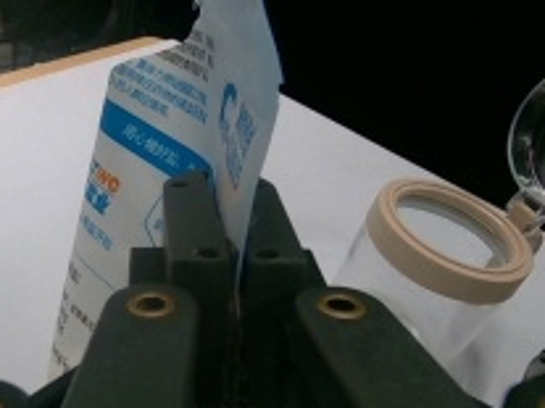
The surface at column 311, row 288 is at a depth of 3in.
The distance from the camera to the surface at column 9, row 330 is 11in.
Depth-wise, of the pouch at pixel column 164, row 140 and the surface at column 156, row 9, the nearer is the pouch at pixel column 164, row 140.
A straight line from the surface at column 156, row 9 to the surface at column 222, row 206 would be 62in long.
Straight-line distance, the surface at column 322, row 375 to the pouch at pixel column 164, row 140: 3in.
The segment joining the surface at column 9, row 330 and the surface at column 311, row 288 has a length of 9in.
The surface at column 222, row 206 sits 4in from the camera.
